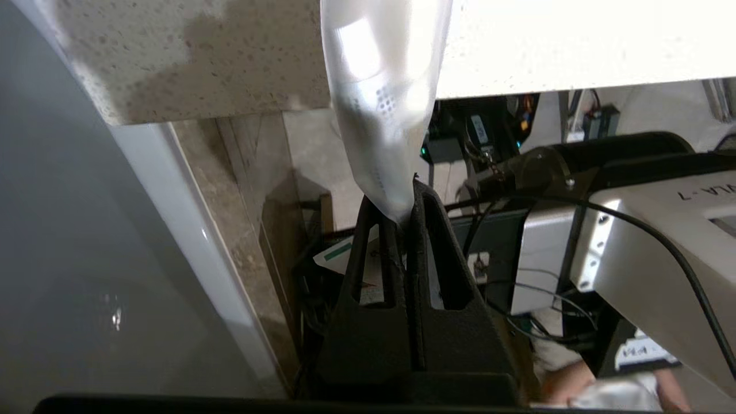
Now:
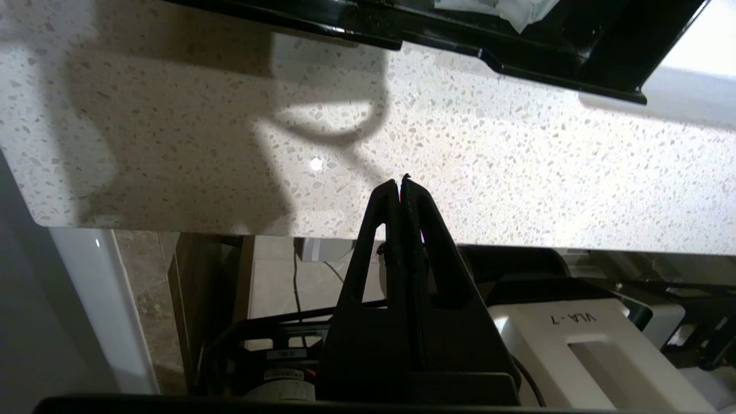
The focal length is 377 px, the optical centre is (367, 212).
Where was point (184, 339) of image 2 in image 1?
[281, 292]
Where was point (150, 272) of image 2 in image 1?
[236, 221]
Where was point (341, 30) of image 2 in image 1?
out of view
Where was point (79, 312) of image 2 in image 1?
[185, 269]
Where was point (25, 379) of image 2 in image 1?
[159, 339]
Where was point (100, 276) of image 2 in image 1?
[192, 226]
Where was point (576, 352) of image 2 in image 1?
[722, 226]
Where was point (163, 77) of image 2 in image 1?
out of view
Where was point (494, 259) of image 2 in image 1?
[593, 149]
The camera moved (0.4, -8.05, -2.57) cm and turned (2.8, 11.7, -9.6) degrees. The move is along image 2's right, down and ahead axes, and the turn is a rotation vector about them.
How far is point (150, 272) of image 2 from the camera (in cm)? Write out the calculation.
In image 1: (236, 221)
Lens distortion: small
Without the rotation = (236, 221) rotated by (-2.8, -11.7, 9.6) degrees = (141, 210)
Parallax in y = 210 − 272 = -62 px
Pixels from centre = 210 − 212 = -2 px
Depth = (focal length × move down − pixels from centre × move ahead) / parallax = (377 × (-8.05) − (-2) × (-2.57)) / (-62) = (-3034.85 − 5.14) / (-62) = -3039.99 / (-62) = 49.0 cm
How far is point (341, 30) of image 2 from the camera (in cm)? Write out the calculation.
In image 1: out of view, so can't triangulate
Depth ≈ 13.7 cm
